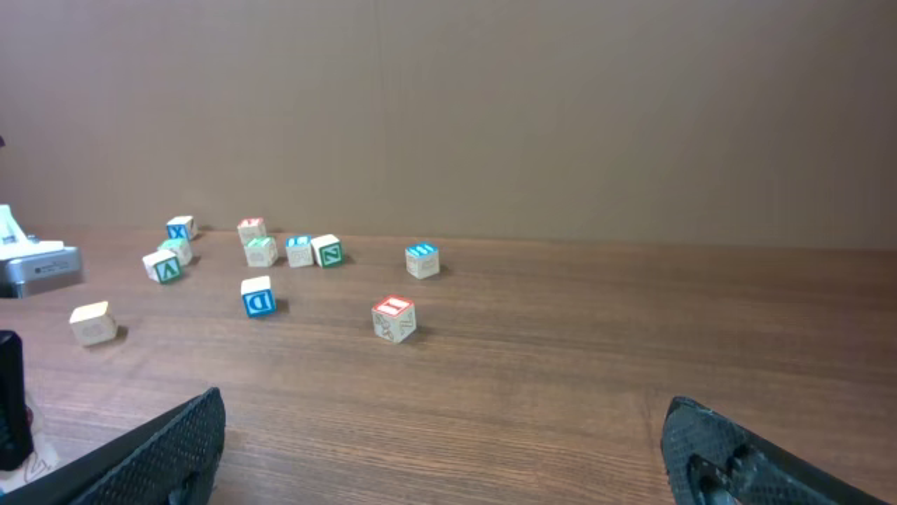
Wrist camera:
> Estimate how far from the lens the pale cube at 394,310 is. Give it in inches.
approximately 16.5in
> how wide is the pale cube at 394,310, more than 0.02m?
yes
